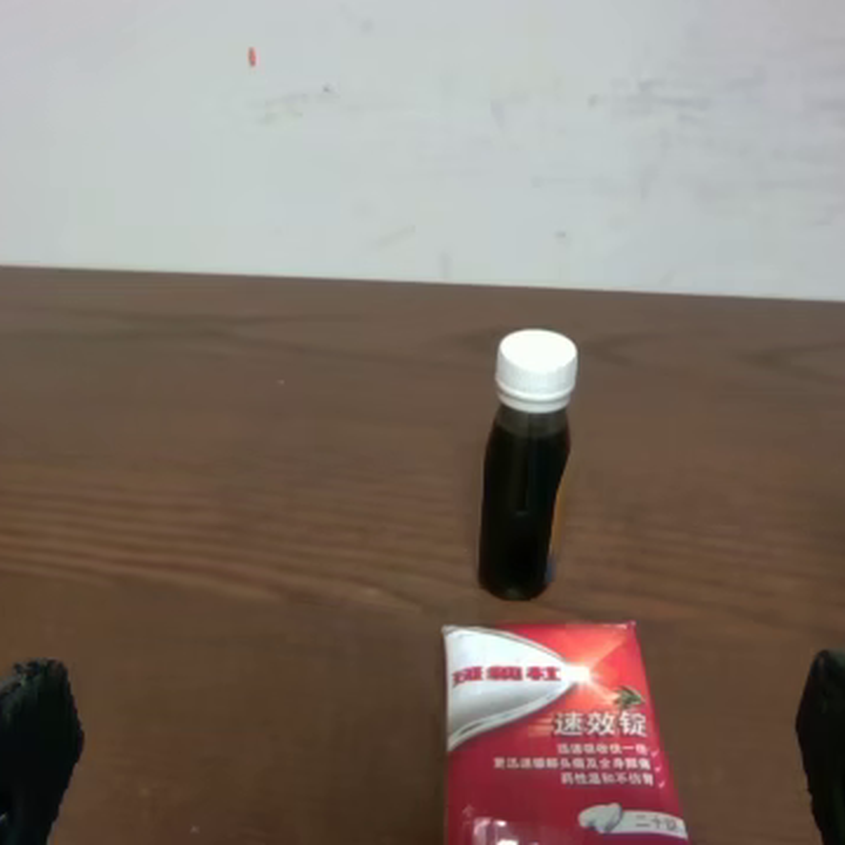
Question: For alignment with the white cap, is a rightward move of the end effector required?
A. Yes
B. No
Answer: A. Yes

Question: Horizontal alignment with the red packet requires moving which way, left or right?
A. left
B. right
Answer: B. right

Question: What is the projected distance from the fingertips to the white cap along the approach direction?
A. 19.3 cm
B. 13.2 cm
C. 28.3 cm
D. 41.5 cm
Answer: A. 19.3 cm

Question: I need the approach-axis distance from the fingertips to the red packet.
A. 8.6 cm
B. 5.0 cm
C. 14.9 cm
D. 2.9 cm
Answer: A. 8.6 cm

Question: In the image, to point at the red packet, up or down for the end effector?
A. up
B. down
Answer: B. down

